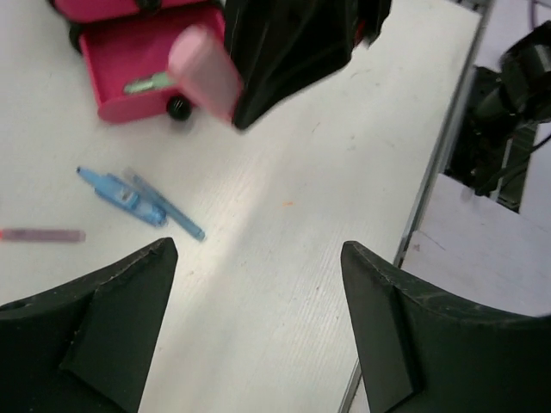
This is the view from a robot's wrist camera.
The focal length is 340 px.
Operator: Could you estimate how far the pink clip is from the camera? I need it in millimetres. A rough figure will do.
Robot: About 152 millimetres
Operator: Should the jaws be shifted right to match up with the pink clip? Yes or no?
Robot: No
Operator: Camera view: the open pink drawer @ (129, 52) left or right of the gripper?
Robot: Left
